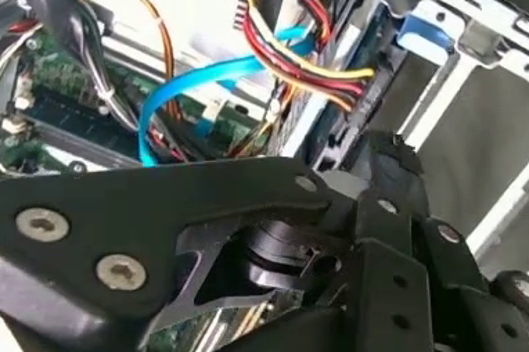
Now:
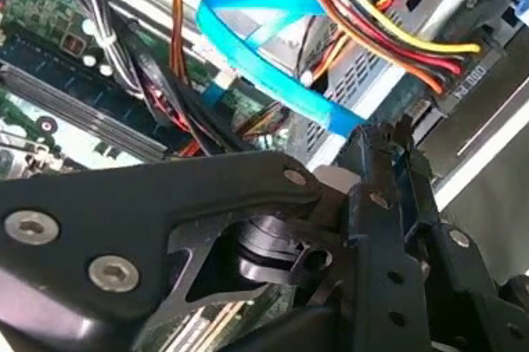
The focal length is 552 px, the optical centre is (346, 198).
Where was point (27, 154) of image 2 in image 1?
hidden
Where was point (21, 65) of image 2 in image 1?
[49, 121]
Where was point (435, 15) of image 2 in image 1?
[340, 50]
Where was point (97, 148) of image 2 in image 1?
hidden
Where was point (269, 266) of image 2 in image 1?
moved
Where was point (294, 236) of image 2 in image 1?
moved
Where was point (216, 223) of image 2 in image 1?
on the gripper
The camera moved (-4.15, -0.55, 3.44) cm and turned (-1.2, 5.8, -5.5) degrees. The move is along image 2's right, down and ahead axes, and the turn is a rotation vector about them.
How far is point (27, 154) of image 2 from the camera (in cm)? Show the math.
Same point in image 1: hidden, so can't triangulate
Depth by eye ≈ 31.4 cm
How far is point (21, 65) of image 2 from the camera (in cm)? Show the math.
Same point in image 1: (49, 121)
Lens distortion: small
With the camera's turn undone = (49, 121) rotated by (1.2, -5.8, 5.5) degrees = (-19, 71)
Shift in x = -19 - 21 = -40 px
Pixels from centre = -19 - 346 = -365 px
Depth = (focal length · move right - pixels from centre · move ahead) / shift = (552 · (-4.15) - (-365) · 3.44) / (-40) = (-2290.8 - (-1255.6)) / (-40) = -1035.2 / (-40) = 25.9 cm
